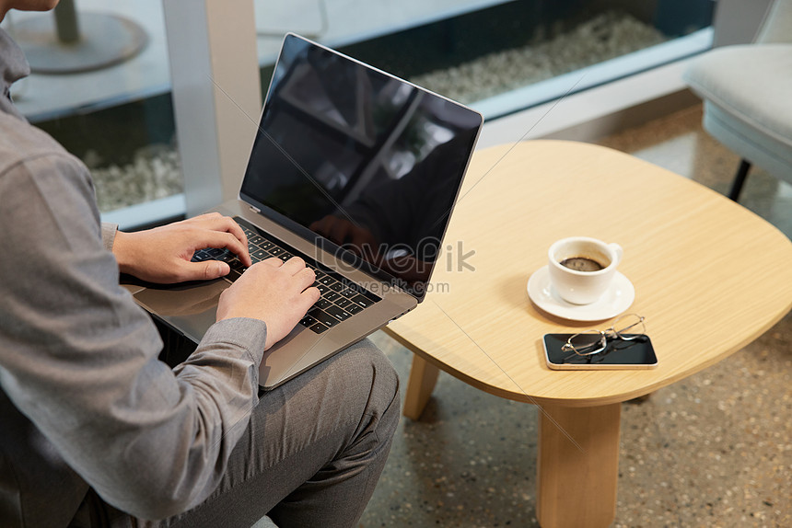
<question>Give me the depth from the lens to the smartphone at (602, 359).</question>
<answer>145.9 cm</answer>
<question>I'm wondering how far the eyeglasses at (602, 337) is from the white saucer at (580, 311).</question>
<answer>5.8 cm</answer>
